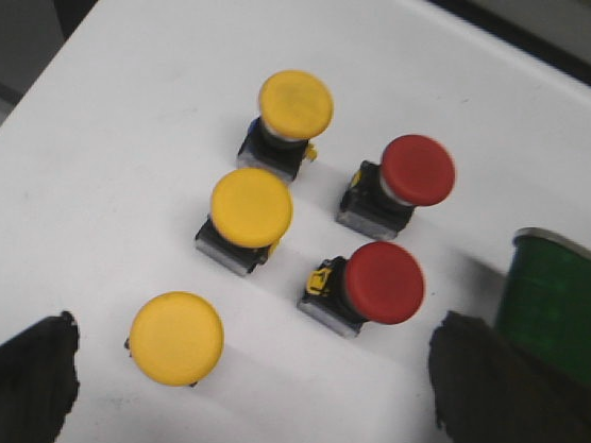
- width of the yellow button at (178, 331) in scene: 0.037 m
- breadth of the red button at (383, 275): 0.037 m
